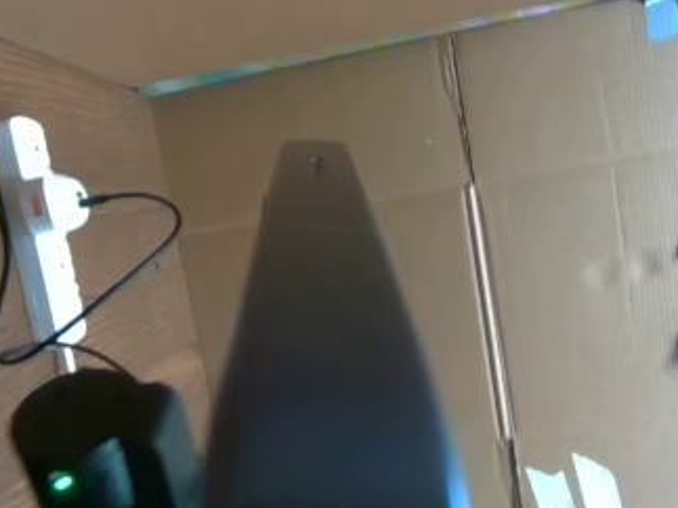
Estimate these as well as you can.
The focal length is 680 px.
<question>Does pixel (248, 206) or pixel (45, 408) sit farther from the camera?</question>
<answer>pixel (248, 206)</answer>
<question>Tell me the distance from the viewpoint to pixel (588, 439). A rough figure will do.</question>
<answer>about 41 inches</answer>
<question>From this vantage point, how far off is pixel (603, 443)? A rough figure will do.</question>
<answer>about 41 inches</answer>
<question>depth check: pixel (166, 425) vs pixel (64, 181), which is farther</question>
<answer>pixel (64, 181)</answer>
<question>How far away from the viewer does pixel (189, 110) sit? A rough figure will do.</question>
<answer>about 40 inches</answer>
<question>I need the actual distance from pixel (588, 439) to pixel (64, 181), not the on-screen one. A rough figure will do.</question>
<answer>about 33 inches</answer>
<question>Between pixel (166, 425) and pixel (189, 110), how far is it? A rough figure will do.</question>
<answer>about 32 inches</answer>
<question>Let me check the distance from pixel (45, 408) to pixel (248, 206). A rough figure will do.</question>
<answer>about 30 inches</answer>
